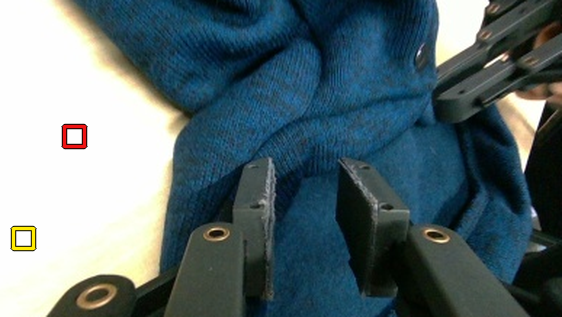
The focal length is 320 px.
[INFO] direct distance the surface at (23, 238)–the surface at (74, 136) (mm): 33
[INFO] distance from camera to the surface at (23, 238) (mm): 84
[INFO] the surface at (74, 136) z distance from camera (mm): 100
